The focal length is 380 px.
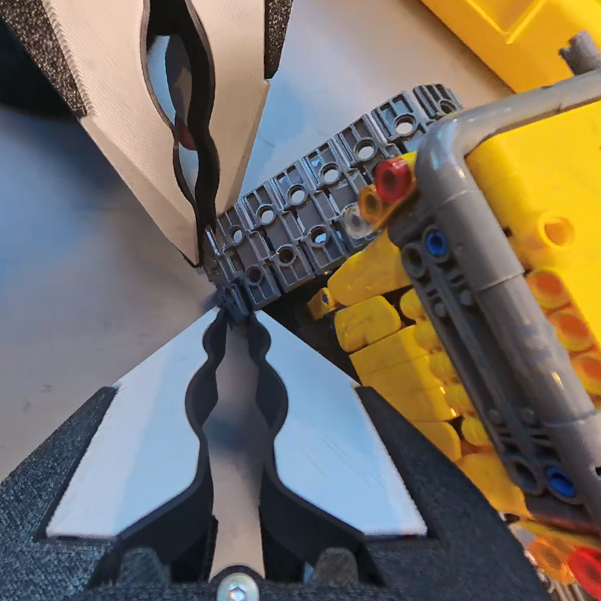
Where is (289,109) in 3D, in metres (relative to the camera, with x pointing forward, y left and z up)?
(0.219, 0.009, 0.098)

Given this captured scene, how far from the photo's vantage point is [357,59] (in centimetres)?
24.2

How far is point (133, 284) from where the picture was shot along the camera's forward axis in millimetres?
164

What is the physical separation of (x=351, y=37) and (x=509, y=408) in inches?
9.45

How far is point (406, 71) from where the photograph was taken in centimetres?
24.9

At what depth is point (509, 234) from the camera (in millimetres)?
73

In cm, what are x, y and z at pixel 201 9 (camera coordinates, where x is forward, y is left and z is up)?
(11.5, 2.9, 7.9)

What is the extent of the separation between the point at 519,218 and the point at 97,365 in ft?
0.491

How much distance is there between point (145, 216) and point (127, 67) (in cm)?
7.6

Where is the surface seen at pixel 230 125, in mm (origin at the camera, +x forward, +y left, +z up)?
(133, 24, 56)

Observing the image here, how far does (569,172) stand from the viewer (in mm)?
74

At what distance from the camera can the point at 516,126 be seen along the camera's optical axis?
7.7 centimetres

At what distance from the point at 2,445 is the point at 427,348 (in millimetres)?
157

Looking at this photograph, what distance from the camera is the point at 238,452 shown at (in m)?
0.153

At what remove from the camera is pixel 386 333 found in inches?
4.01

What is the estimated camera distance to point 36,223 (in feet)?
0.528
